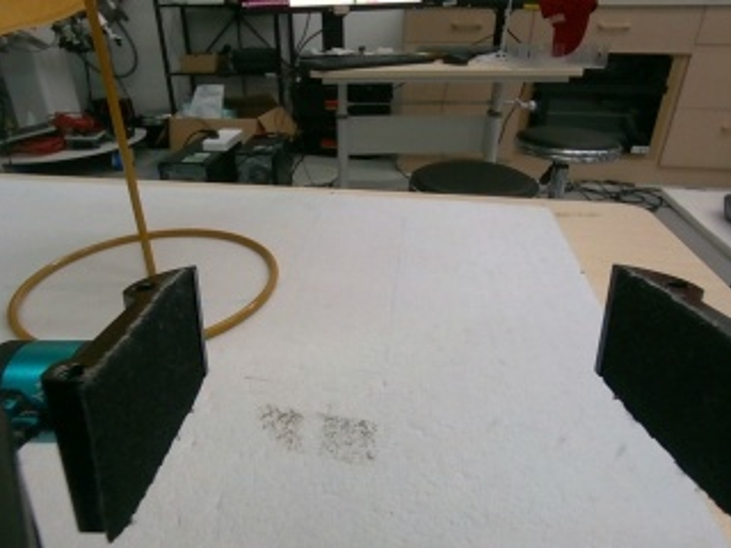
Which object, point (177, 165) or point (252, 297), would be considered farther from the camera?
point (177, 165)

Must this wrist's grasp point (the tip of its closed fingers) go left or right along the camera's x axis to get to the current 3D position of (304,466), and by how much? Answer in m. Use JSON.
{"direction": "left", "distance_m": 0.029}

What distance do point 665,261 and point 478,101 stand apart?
2246 mm

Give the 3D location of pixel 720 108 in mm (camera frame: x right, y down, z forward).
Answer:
(1653, -773, 2348)

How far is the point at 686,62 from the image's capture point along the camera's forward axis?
7.521 ft

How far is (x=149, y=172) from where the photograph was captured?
8.828 feet

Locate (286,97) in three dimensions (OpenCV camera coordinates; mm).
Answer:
(-468, -1049, 2918)

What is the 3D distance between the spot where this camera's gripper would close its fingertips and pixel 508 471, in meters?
0.114

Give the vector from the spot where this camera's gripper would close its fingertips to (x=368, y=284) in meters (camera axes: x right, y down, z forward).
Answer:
(-0.003, 0.000, 0.203)

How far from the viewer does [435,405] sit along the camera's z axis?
0.220 m

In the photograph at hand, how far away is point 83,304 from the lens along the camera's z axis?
0.289 metres

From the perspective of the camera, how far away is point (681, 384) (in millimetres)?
83

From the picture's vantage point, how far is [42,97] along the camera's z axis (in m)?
2.589

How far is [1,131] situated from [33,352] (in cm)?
314.6

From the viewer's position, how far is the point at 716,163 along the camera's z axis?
2.462 m

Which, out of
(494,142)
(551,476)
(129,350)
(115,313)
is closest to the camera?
(129,350)

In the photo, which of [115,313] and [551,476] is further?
[115,313]

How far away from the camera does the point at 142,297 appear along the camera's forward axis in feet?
0.264

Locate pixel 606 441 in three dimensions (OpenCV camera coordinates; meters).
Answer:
(0.097, 0.068, 0.204)

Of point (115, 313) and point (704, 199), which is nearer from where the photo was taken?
point (115, 313)

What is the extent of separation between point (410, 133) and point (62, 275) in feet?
5.741

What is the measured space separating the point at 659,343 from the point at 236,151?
184.1cm

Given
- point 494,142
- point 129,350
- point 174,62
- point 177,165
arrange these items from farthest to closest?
point 174,62
point 494,142
point 177,165
point 129,350

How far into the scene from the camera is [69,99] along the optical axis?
276.4cm

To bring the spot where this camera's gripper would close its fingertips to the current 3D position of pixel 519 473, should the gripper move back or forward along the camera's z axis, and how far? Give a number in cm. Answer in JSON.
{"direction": "forward", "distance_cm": 7.6}

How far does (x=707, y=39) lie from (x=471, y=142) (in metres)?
1.222

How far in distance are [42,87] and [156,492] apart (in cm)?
309.4
